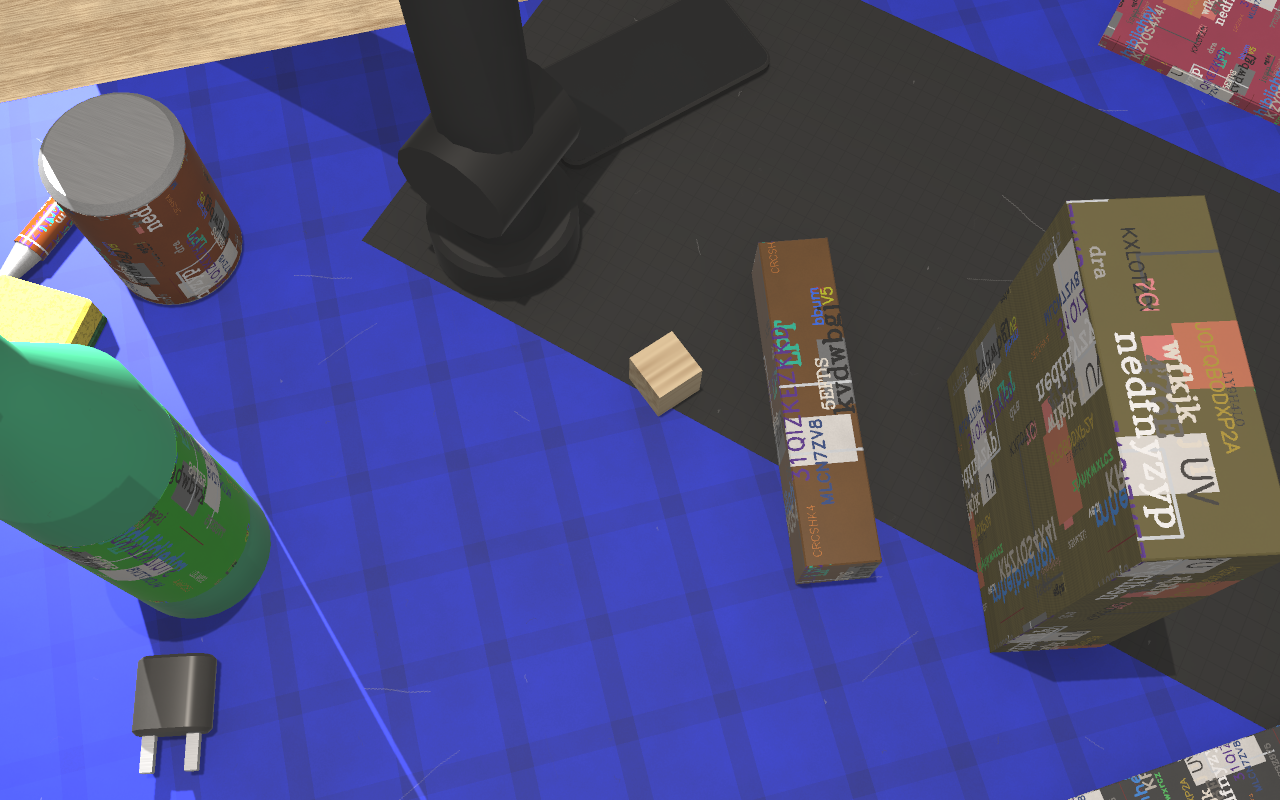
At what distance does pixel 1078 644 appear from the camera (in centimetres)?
62.7

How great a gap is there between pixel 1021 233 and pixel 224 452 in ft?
1.589

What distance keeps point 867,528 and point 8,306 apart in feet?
1.601

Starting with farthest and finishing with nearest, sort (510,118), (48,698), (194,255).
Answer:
1. (194,255)
2. (48,698)
3. (510,118)

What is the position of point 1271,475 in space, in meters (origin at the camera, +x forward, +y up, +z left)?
(0.464, -0.029, -0.243)

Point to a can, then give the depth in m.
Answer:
(141,197), 0.607 m

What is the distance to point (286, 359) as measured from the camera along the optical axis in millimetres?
694

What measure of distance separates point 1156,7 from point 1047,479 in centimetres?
40.6

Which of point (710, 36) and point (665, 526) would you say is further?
point (710, 36)

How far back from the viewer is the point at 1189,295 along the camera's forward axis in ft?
1.615

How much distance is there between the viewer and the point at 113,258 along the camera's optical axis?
25.70 inches

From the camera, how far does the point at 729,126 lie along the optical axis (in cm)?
75.6

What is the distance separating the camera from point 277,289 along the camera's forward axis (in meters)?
0.710

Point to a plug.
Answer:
(174,704)

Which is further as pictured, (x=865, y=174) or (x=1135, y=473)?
(x=865, y=174)

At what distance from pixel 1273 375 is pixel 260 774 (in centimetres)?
60.2

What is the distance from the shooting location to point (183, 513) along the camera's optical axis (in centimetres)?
53.2

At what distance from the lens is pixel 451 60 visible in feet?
1.743

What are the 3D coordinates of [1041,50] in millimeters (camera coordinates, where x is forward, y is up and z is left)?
(781, 226, -260)
